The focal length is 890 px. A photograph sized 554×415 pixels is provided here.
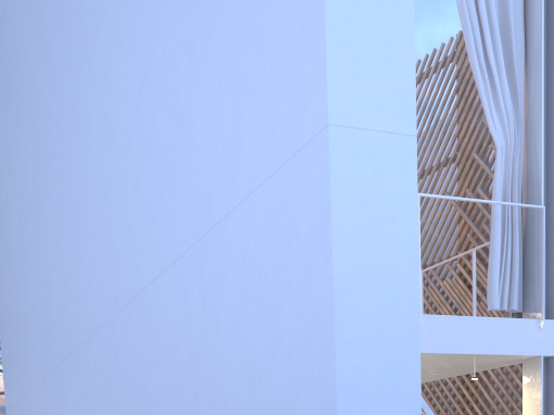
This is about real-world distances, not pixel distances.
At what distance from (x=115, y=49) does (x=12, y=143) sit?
11.7ft

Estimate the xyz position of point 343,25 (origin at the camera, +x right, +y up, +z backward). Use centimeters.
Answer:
(13, 31, -197)

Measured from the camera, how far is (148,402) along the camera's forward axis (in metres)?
3.26

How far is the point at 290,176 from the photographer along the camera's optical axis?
6.80ft

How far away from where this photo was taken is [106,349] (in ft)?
13.0

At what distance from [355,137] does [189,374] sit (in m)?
1.11

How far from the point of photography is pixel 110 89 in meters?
3.85

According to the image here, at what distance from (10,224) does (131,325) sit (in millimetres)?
4260

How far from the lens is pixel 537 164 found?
4.49 m

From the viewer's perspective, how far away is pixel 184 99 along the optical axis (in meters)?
2.87

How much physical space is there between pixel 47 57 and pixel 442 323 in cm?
255

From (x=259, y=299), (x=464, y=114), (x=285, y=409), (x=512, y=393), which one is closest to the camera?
(x=285, y=409)

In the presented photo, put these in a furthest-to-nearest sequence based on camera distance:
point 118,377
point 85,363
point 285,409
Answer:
1. point 85,363
2. point 118,377
3. point 285,409

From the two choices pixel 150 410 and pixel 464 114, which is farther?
pixel 464 114

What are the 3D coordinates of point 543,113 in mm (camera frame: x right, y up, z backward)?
(1206, 397, -4520)

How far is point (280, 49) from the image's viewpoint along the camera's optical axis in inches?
85.3

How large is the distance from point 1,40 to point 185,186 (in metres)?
4.98

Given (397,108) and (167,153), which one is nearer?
(397,108)

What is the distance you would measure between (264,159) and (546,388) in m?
2.59

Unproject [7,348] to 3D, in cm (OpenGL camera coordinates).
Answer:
(-240, -117, -828)

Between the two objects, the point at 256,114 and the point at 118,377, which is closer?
the point at 256,114

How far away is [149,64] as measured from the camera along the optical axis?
326 cm

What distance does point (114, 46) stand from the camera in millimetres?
3765
